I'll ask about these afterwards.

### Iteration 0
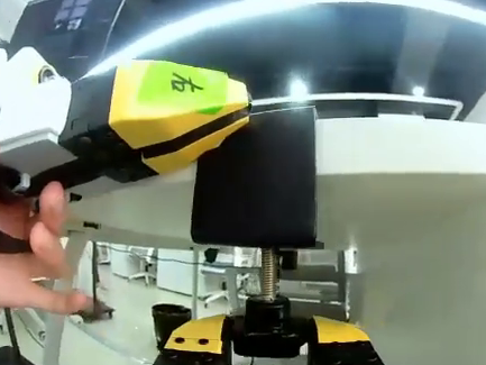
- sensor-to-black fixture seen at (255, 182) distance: 8 cm
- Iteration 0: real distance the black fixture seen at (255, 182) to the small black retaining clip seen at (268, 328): 6 cm

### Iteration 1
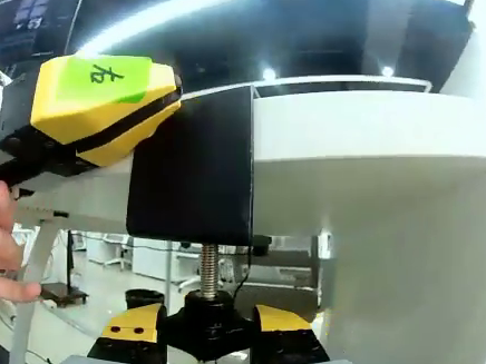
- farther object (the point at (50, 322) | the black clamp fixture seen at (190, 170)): the point at (50, 322)
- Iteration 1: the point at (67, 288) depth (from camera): 130 cm
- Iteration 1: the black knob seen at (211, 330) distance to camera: 8 cm
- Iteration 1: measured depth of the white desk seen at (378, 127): 6 cm
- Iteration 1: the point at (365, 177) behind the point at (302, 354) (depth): 2 cm
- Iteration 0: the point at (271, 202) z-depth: 8 cm
